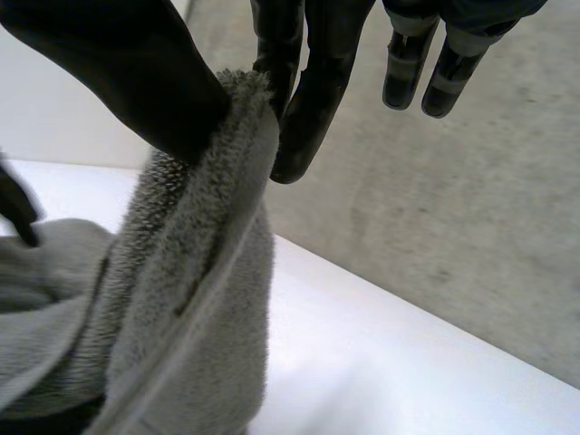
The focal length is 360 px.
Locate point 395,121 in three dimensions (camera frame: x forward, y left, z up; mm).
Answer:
(664, -202, 173)

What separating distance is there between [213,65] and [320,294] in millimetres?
622

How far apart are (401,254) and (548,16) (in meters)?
0.441

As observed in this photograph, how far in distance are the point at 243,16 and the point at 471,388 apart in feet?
2.760

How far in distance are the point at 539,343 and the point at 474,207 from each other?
23.9 cm

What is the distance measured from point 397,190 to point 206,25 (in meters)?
0.619

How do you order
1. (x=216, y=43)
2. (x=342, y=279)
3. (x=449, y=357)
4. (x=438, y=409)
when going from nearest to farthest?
1. (x=438, y=409)
2. (x=449, y=357)
3. (x=342, y=279)
4. (x=216, y=43)

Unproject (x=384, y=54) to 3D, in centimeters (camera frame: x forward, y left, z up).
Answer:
(66.9, -18.4, 30.1)

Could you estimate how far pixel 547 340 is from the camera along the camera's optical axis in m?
0.562

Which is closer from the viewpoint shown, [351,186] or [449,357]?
[449,357]

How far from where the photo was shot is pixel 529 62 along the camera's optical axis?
559 mm

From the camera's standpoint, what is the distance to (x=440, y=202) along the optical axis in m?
0.632

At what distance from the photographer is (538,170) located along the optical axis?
560 mm

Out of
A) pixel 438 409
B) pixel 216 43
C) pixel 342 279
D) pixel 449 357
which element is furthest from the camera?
pixel 216 43

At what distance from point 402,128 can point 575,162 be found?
26.8cm

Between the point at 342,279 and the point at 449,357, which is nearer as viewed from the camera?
the point at 449,357

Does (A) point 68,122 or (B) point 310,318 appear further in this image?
(A) point 68,122

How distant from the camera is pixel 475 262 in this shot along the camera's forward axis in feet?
1.997

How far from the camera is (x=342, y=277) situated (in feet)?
2.197

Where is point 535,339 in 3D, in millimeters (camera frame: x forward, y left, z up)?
(570, -401, -202)

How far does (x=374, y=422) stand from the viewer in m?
0.321

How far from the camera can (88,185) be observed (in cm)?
66.8

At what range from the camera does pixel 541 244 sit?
0.561m
